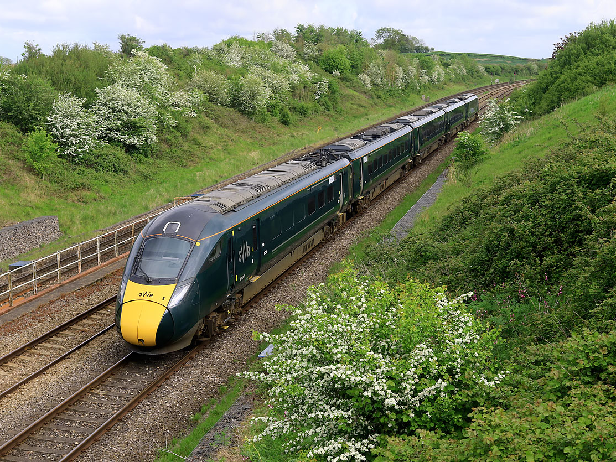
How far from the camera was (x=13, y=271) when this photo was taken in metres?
15.6

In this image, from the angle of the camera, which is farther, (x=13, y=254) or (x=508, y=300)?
(x=13, y=254)

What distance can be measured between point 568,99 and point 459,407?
3135 cm

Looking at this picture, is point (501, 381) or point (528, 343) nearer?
point (501, 381)

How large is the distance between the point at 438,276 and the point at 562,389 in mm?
6449

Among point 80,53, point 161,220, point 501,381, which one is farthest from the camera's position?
point 80,53

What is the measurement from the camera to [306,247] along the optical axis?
19.9 metres

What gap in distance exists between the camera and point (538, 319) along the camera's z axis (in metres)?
9.17

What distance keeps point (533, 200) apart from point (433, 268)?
3071 millimetres

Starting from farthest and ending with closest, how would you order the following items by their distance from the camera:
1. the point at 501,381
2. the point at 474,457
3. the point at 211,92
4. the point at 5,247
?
the point at 211,92, the point at 5,247, the point at 501,381, the point at 474,457

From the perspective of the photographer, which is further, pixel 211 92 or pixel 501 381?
pixel 211 92

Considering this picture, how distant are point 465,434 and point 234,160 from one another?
109 ft

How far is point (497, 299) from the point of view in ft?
36.8

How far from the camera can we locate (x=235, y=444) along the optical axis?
30.1 ft

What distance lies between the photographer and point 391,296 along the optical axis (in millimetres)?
7634

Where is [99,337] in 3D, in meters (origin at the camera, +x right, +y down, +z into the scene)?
(-5.67, 2.89, 14.13)

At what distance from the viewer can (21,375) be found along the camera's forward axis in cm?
1218

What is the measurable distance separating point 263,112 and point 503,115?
2332cm

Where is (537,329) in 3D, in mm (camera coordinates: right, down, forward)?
(4072, 1747, 9073)

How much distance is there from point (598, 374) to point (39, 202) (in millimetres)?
25753

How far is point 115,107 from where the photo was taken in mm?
32734

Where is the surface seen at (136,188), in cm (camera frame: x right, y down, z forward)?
(-991, -247, 3011)

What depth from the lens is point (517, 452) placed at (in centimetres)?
526
